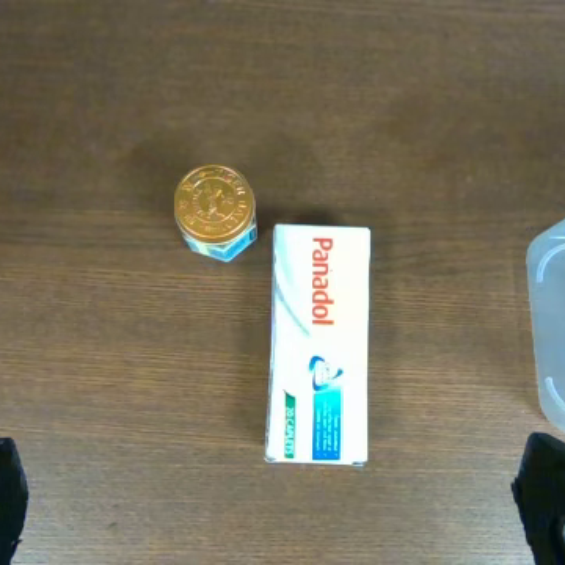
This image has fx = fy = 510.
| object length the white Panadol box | 4.7 inches. |
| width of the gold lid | 1.5 inches. |
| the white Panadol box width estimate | 1.9 inches. |
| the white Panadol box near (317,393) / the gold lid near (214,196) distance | 4.3 inches. |
